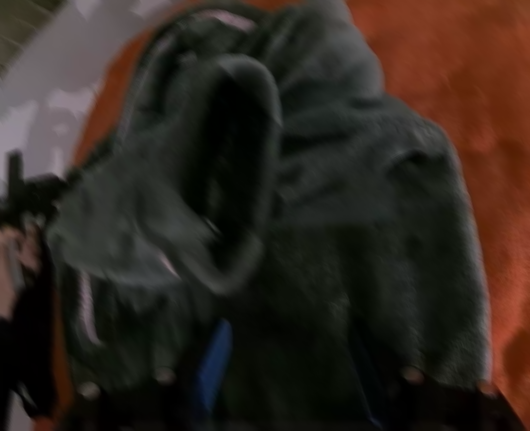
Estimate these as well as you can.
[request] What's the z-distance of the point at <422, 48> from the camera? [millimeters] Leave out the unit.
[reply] 172
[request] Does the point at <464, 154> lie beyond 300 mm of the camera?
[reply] no
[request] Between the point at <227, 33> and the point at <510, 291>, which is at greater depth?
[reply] point at <227, 33>
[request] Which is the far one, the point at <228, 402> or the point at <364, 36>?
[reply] point at <364, 36>
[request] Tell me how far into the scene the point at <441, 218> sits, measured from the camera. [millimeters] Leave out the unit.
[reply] 122
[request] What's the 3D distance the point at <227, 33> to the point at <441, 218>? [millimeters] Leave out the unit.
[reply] 316
